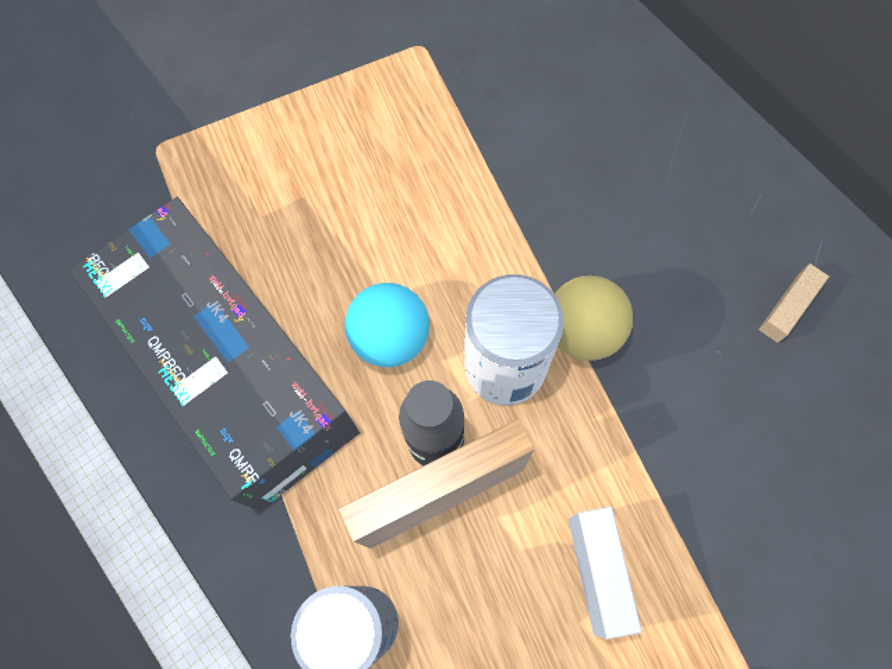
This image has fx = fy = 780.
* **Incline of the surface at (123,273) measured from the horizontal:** 0°
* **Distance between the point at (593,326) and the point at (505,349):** 9.8 centimetres
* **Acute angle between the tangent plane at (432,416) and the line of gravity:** 89°
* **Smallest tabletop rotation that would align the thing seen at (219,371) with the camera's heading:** 36°
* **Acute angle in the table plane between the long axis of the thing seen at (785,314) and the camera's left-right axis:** 51°
